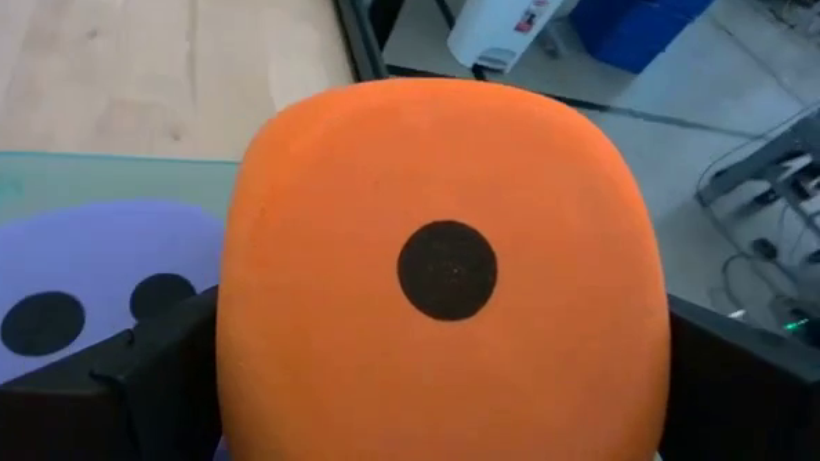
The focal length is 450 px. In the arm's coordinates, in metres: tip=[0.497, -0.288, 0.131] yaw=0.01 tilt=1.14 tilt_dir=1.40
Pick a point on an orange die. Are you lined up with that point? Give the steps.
Orange die: pixel (447, 268)
Going straight down, the gripper lands at: (424, 293)
Gap right in the picture: about -0.013 m, ignoring height (the point only appears right of the landing spot because of the viewpoint)
Gap up in the picture: about -0.020 m, ignoring height (the point only appears above the landing spot because of the viewpoint)
Picture right, in the arm's axes = (cos(yaw), sin(yaw)) = (cos(0.01), sin(0.01)) = (1.000, 0.010)
Picture up, in the arm's axes = (-sin(yaw), cos(yaw)) = (-0.010, 1.000)
Move = gap right * picture right + gap up * picture up = -0.013 * (1.000, 0.010) + (-0.020) * (-0.010, 1.000) = (-0.013, -0.020) m
Target = tip + move = (0.497, -0.288) + (-0.013, -0.020) = (0.484, -0.308) m
Distance to move = sqrt((-0.013)^2 + (-0.020)^2) = 0.024 m
Lined up (within 0.02 m)? 0.024 >= 0.02, so no
